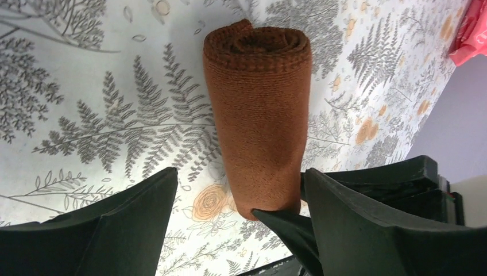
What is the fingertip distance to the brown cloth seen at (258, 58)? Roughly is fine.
66 millimetres
